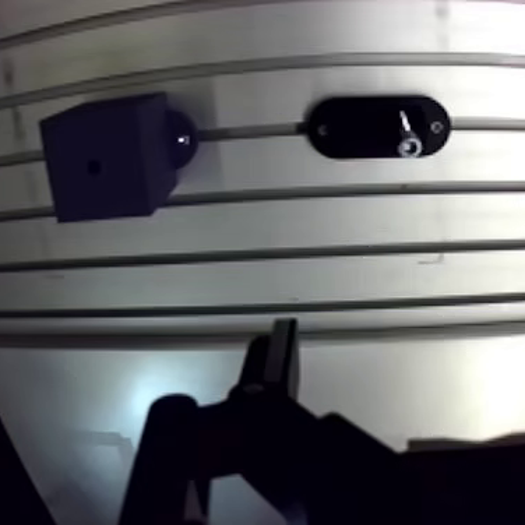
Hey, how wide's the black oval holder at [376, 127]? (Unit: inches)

About 1.8 inches

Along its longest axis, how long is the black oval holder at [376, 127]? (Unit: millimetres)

About 108 millimetres

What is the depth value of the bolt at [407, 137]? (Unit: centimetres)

About 34.3 centimetres

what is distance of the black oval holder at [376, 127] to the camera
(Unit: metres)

About 0.373 metres

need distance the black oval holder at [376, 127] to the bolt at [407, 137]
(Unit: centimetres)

About 3.8 centimetres

